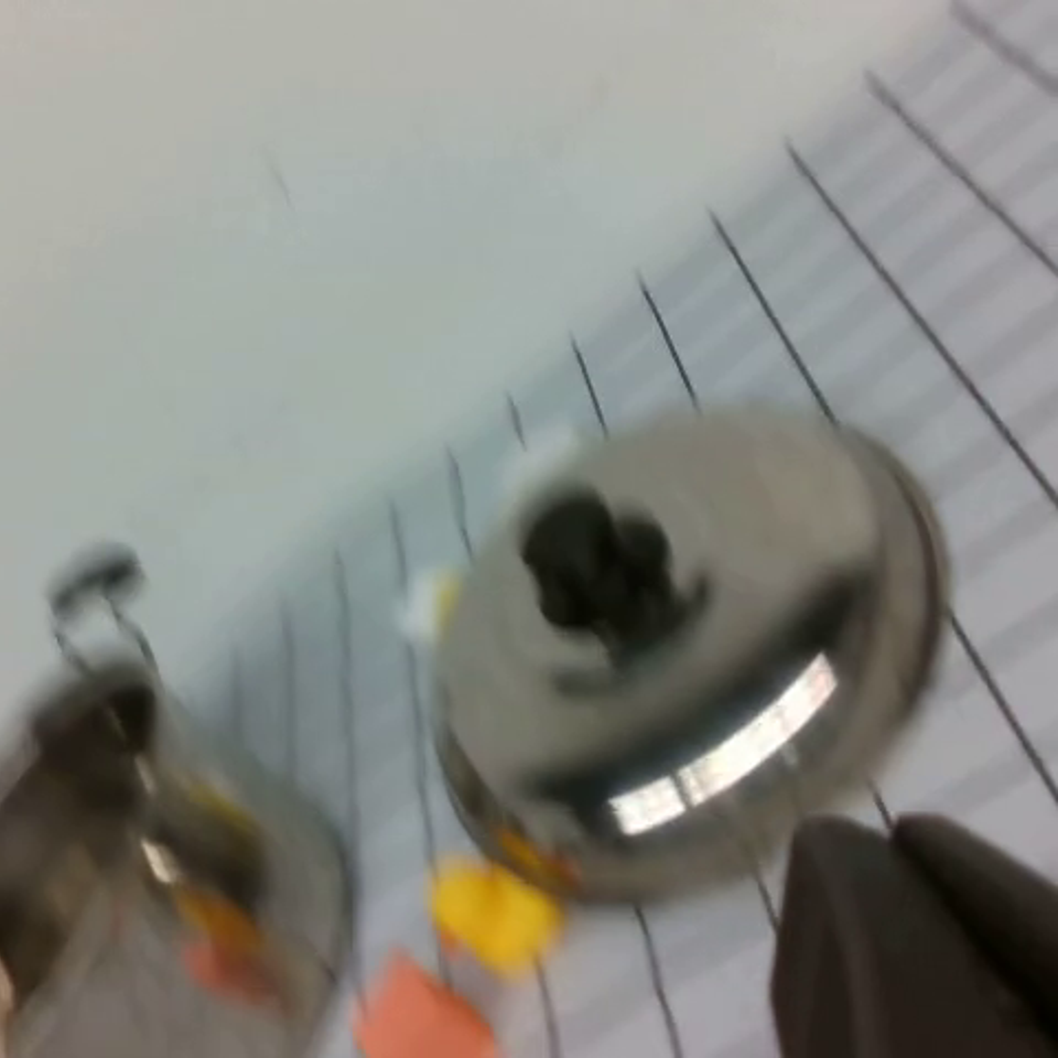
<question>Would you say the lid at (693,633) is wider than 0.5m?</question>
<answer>No.</answer>
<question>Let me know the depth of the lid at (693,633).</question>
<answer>0.487m.</answer>
